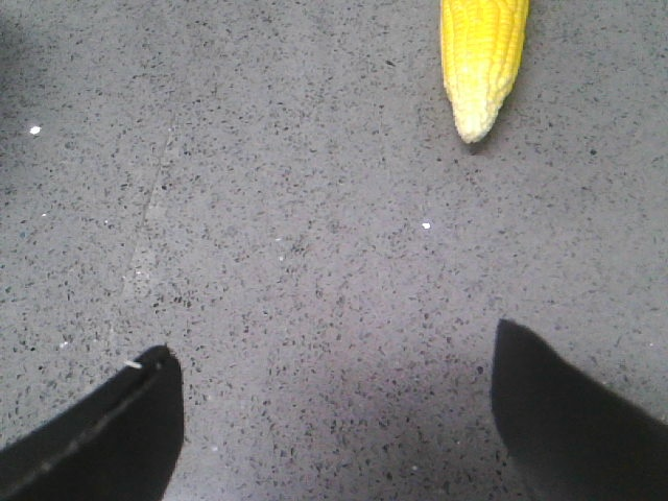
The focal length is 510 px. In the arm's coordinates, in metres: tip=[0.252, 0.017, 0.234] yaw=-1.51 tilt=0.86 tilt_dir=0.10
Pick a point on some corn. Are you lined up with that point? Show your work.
Corn: pixel (481, 30)
Spot straight below the gripper: (357, 446)
Offset right in the picture: about 0.073 m
Offset up in the picture: about 0.199 m
Picture right, in the arm's axes = (cos(yaw), sin(yaw)) = (cos(-1.51), sin(-1.51)) = (0.061, -0.998)
Picture up, in the arm's axes = (-sin(yaw), cos(yaw)) = (0.998, 0.061)
Move = offset right * picture right + offset up * picture up = 0.073 * (0.061, -0.998) + 0.199 * (0.998, 0.061) = (0.203, -0.061) m
Target = tip + move = (0.252, 0.017) + (0.203, -0.061) = (0.455, -0.044) m
Length of the move = sqrt(0.203^2 + (-0.061)^2) = 0.212 m
Lined up (within 0.02 m)? 0.212 >= 0.02, so no
